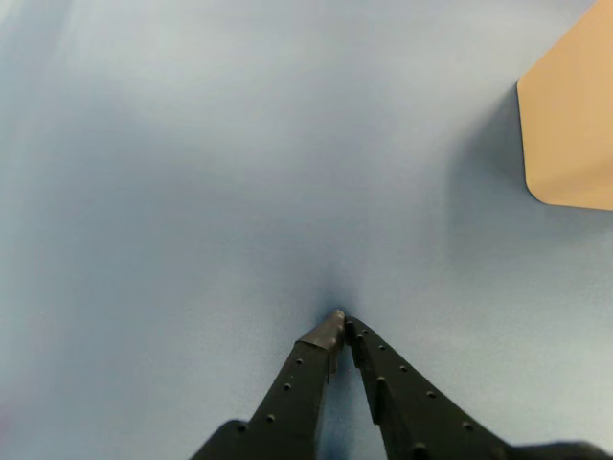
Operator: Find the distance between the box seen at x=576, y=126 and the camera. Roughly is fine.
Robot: 0.12 meters.
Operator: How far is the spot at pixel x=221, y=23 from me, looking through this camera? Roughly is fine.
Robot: 0.18 meters.
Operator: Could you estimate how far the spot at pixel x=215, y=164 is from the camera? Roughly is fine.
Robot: 0.16 meters.
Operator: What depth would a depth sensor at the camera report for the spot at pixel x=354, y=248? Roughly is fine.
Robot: 0.15 meters.
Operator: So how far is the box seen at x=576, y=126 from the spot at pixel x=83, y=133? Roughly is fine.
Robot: 0.22 meters.
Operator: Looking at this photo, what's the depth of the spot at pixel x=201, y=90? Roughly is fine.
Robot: 0.17 meters.
